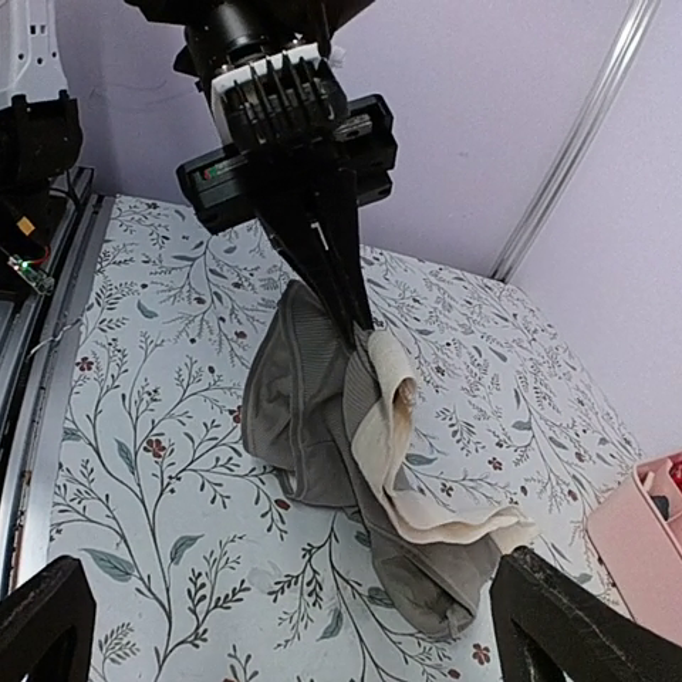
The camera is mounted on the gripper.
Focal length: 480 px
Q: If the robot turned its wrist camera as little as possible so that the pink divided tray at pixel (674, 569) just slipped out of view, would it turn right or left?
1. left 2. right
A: 1.
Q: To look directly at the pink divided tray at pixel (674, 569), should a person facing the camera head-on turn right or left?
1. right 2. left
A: 2.
